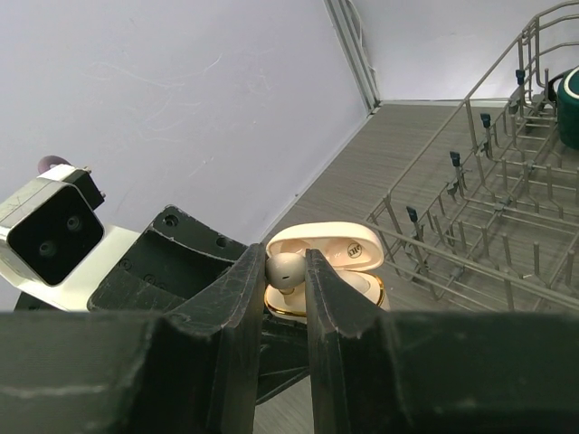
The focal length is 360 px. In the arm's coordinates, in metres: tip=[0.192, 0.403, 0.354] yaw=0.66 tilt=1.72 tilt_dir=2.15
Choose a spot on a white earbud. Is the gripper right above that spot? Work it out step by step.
White earbud: pixel (287, 268)
Spot straight below the gripper: (284, 259)
Gap right in the picture ≈ 0.001 m
Gap up in the picture ≈ -0.006 m
Picture right, in the arm's axes = (cos(yaw), sin(yaw)) = (cos(0.66), sin(0.66)) = (0.790, 0.613)
Picture up, in the arm's axes = (-sin(yaw), cos(yaw)) = (-0.613, 0.790)
Move = gap right × picture right + gap up × picture up = 0.001 × (0.790, 0.613) + (-0.006) × (-0.613, 0.790) = (0.004, -0.004) m
Target = tip + move = (0.192, 0.403) + (0.004, -0.004) = (0.196, 0.399) m
Distance to move = √(0.004² + (-0.004)²) = 0.006 m
Lined up (within 0.02 m)? 0.006 < 0.02, so yes
